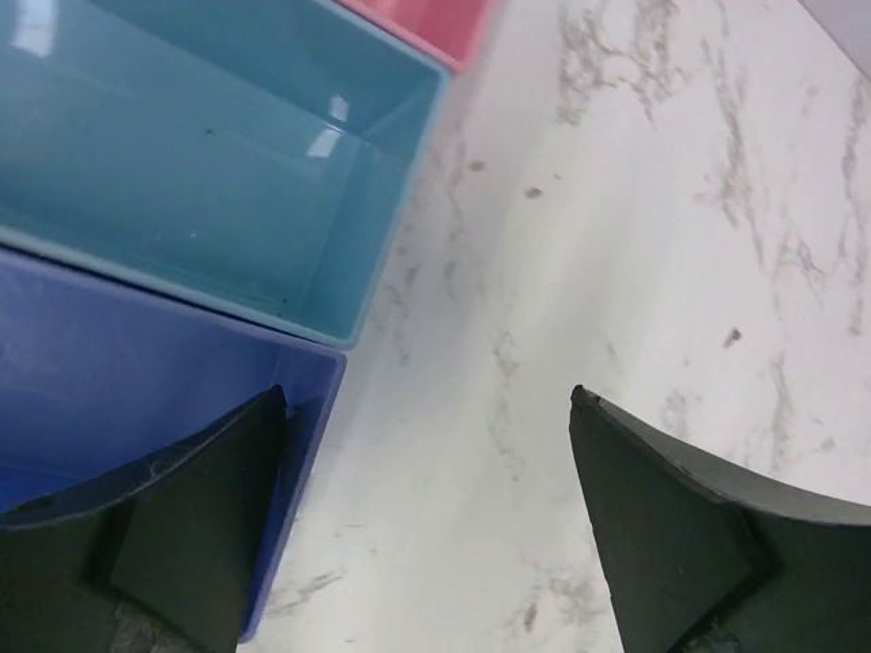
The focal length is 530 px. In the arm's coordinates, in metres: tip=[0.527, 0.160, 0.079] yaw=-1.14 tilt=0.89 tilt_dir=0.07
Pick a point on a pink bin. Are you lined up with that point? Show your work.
Pink bin: at (445, 27)
Spot straight below the gripper: (364, 375)
Offset right in the image ≈ 0.030 m
Offset up in the image ≈ 0.133 m
Image right, in the arm's axes = (cos(yaw), sin(yaw)) = (cos(-1.14), sin(-1.14)) = (0.418, -0.909)
Image up, in the arm's axes = (-sin(yaw), cos(yaw)) = (0.909, 0.418)
Move = offset right * image right + offset up * image up = 0.030 * (0.418, -0.909) + 0.133 * (0.909, 0.418) = (0.133, 0.028) m
Goal = tip + move = (0.527, 0.160) + (0.133, 0.028) = (0.660, 0.188) m
Length of the move = sqrt(0.133^2 + 0.028^2) = 0.136 m
Lined up (within 0.02 m)? 0.136 >= 0.02, so no
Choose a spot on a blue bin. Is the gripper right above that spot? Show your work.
Blue bin: at (210, 153)
Spot straight below the gripper: (364, 375)
Offset right in the image ≈ -0.053 m
Offset up in the image ≈ 0.078 m
Image right, in the arm's axes = (cos(yaw), sin(yaw)) = (cos(-1.14), sin(-1.14)) = (0.418, -0.909)
Image up, in the arm's axes = (-sin(yaw), cos(yaw)) = (0.909, 0.418)
Move = offset right * image right + offset up * image up = -0.053 * (0.418, -0.909) + 0.078 * (0.909, 0.418) = (0.049, 0.081) m
Goal = tip + move = (0.527, 0.160) + (0.049, 0.081) = (0.576, 0.241) m
Length of the move = sqrt(0.049^2 + 0.081^2) = 0.095 m
Lined up (within 0.02 m)? 0.095 >= 0.02, so no
